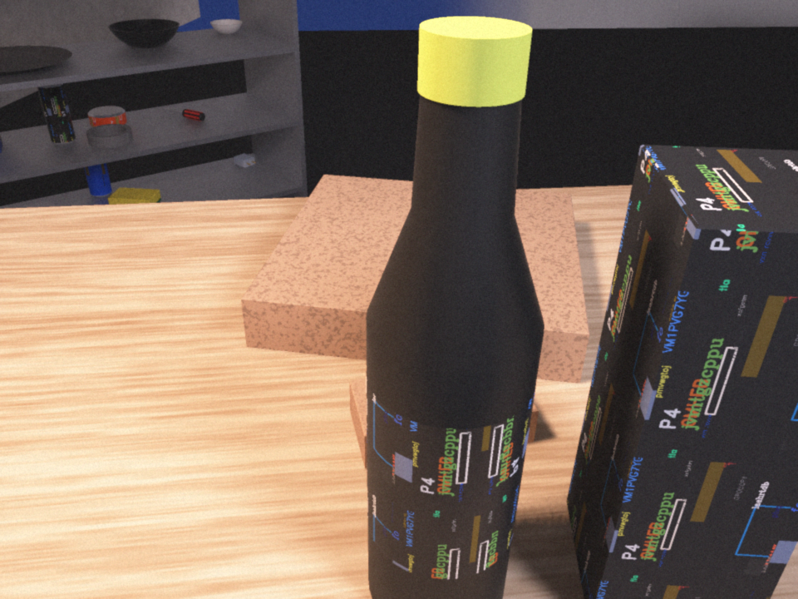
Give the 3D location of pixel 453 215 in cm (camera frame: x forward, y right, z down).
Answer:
(19.9, 1.6, -2.4)

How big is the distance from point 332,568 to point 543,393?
0.170m

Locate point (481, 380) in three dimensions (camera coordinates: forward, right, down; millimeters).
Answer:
(213, 25, 25)

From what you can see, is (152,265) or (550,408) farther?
(152,265)

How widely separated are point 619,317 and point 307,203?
0.339 m

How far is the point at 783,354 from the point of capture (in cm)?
21.3

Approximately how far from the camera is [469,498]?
240 mm

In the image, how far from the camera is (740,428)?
0.229 metres

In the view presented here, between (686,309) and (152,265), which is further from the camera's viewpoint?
(152,265)

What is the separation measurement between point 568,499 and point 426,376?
167mm

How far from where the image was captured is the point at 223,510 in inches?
13.33

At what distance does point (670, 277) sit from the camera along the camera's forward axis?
21.1 centimetres

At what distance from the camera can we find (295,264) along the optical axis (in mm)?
470

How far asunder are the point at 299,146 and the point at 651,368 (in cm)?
167.3

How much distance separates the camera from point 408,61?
388.3 cm

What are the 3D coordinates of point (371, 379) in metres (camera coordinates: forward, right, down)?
(0.236, -0.009, 0.027)

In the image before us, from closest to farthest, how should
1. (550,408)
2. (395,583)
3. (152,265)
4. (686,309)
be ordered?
(686,309), (395,583), (550,408), (152,265)

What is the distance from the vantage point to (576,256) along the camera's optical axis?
19.16 inches

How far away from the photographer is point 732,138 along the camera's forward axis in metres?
2.855

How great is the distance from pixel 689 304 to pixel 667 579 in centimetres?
12.7

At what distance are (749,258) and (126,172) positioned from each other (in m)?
2.505

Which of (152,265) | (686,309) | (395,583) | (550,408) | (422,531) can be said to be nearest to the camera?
(686,309)
